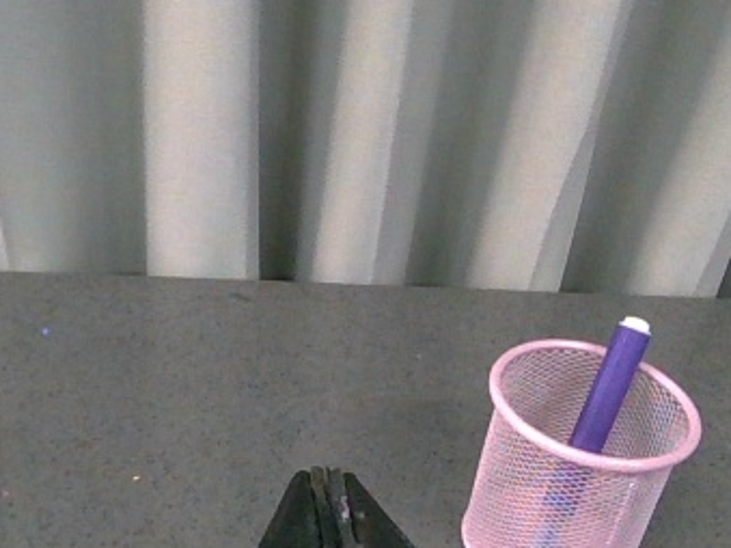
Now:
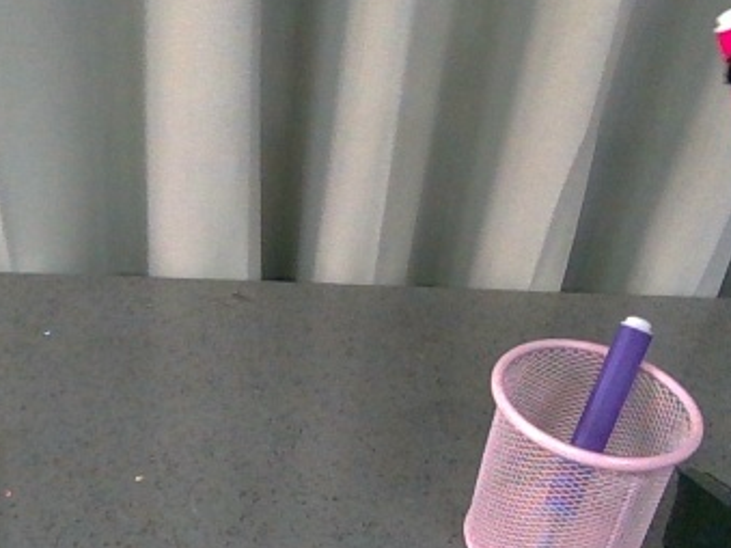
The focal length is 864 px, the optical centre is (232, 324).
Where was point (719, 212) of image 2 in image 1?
[718, 212]
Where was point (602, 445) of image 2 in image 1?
[600, 446]
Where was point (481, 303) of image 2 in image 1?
[480, 302]
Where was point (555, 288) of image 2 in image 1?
[553, 287]
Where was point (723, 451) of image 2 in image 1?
[721, 452]
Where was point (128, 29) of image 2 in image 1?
[126, 28]
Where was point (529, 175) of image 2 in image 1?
[528, 175]
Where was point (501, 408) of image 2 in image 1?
[499, 409]
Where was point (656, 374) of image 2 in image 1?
[654, 374]
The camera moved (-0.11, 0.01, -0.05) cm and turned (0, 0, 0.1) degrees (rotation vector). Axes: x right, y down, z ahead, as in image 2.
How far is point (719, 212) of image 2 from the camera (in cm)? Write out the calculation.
Same point in image 1: (718, 212)
Lens distortion: small
With the camera's turn undone = (718, 212) rotated by (0, 0, -0.1) degrees = (718, 211)
Disparity in x = 718 - 719 = -1 px, too small to triangulate
Depth by eye: about 63.8 cm
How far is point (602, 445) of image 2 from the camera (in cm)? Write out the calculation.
Same point in image 1: (600, 446)
Lens distortion: small
With the camera's turn undone = (600, 446) rotated by (0, 0, -0.1) degrees = (600, 445)
Disparity in x = 600 - 602 = -2 px, too small to triangulate
Depth by eye: about 40.5 cm
